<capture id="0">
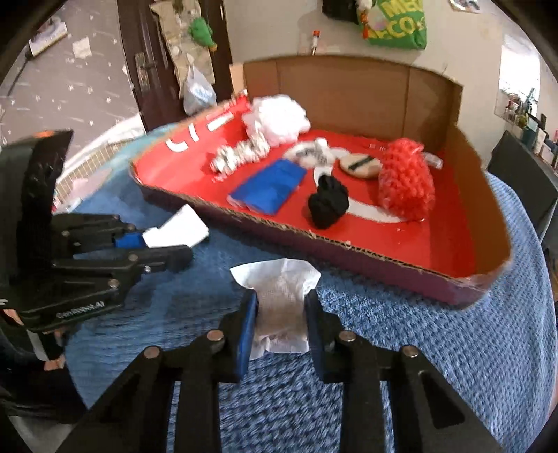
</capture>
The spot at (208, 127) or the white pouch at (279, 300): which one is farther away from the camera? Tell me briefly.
I think the spot at (208, 127).
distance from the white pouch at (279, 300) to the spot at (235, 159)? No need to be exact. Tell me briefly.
I get 8 inches.
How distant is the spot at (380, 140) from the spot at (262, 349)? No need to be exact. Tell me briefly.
Best guess: 13 inches.
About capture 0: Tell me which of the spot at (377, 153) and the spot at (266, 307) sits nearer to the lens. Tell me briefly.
The spot at (266, 307) is the nearer one.
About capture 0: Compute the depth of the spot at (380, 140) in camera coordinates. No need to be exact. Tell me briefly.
Somewhere near 11 inches.
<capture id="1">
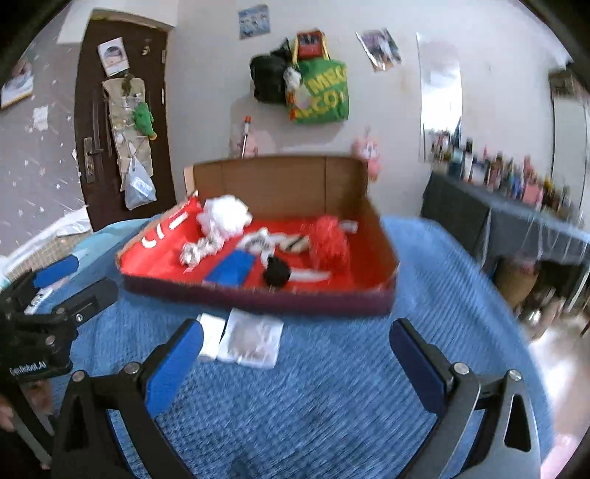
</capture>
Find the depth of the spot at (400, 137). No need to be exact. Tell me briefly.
The spot at (400, 137) sits about 43 inches away.
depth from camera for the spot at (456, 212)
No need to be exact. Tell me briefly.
It's 33 inches away.
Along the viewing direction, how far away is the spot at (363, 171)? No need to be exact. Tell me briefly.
It's about 15 inches away.
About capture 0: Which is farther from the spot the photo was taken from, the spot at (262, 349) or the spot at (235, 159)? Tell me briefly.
The spot at (235, 159) is further away.
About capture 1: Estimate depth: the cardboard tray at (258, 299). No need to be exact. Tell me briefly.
It's roughly 9 inches from the lens.
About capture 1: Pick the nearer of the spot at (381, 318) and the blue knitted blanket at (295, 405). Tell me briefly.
The closer one is the blue knitted blanket at (295, 405).
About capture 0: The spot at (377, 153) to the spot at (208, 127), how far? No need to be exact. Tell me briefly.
10 inches or so.
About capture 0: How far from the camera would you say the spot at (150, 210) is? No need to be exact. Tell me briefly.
I'd say 9 inches.
